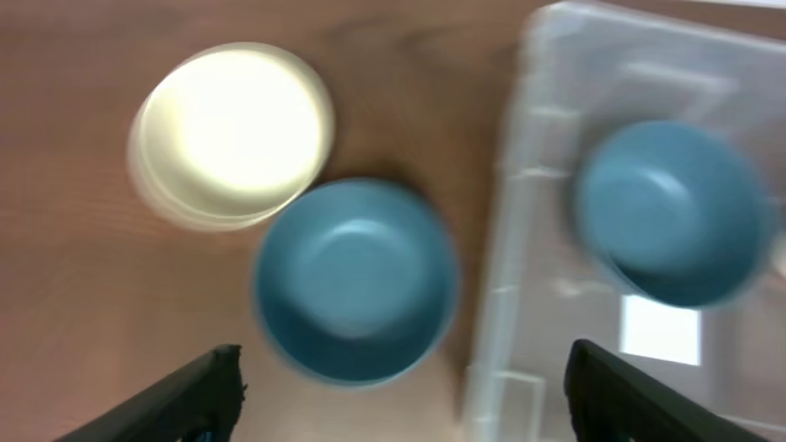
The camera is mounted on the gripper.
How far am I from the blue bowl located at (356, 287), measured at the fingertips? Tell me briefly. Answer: I'd put it at 296 mm.
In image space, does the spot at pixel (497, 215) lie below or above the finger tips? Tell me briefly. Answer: In the shot, the spot at pixel (497, 215) is above the finger tips.
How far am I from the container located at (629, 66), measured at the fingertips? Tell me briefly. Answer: I'd put it at 350 mm.
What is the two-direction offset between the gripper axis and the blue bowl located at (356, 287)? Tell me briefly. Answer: The gripper should go 38 mm left and 156 mm down.
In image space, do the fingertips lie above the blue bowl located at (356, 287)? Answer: No.
